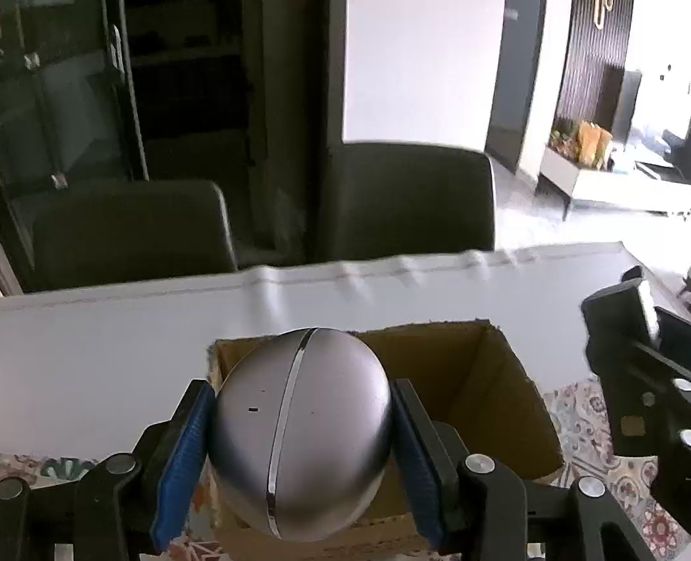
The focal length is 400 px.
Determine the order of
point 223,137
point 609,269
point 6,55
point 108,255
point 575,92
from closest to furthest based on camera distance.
1. point 108,255
2. point 609,269
3. point 6,55
4. point 575,92
5. point 223,137

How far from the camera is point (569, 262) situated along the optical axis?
684mm

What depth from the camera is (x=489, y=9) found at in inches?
44.63

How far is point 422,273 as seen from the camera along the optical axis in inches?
24.45

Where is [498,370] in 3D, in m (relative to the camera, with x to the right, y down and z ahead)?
(0.133, 0.075, 0.317)

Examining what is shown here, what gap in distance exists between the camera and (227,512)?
0.624ft

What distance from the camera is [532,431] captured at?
0.263 meters

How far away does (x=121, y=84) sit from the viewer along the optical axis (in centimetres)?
108.4

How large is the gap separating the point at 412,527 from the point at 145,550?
0.205m

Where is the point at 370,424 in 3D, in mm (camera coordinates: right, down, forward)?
(7, 37, 97)

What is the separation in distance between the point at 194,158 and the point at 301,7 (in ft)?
5.343

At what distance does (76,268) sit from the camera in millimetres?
555

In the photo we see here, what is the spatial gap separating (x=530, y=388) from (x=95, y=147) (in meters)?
1.537

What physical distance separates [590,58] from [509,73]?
1066 mm

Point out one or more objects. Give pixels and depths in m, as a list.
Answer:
- cardboard box [510,399]: 0.298 m

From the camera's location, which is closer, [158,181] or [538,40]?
[158,181]

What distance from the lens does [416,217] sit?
797 millimetres

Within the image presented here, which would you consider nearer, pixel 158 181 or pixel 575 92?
pixel 158 181
